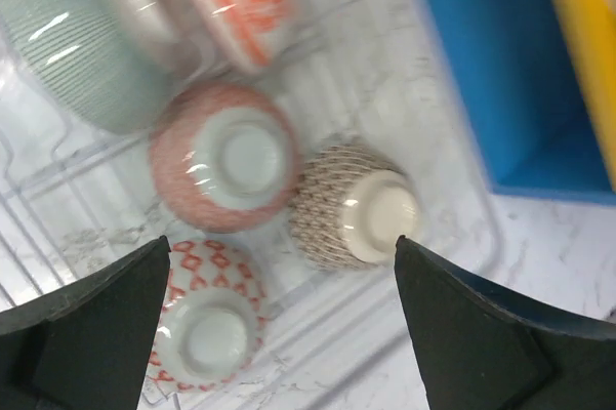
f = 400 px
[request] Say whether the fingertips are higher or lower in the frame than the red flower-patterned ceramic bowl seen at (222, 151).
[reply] The fingertips are lower in the frame.
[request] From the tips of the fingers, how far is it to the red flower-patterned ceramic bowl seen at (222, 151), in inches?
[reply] That's about 5.0 in.
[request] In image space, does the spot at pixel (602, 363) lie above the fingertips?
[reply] No.
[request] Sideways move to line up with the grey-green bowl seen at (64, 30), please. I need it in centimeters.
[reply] Roughly 10.0 cm to the left for the grey-green bowl seen at (64, 30).
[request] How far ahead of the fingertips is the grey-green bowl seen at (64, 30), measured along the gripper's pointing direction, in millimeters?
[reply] Roughly 97 mm ahead of the tips.
